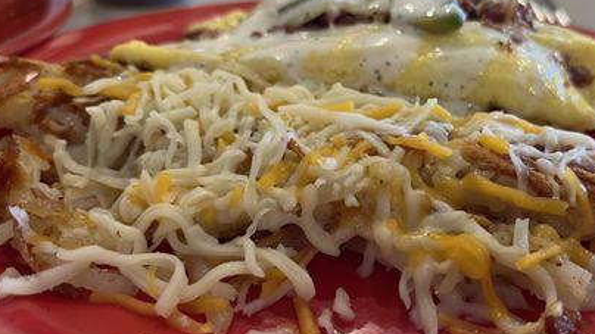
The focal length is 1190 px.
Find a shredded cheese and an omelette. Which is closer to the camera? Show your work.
Shredded cheese: at (421, 144), depth ~ 35.8 cm
Omelette: at (439, 53), depth ~ 42.1 cm
Depths: 35.8 < 42.1
Closer: shredded cheese
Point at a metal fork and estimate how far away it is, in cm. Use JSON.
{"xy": [538, 2], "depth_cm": 55.4}
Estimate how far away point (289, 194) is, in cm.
35.1
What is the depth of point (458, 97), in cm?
41.8
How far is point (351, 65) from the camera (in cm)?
42.1
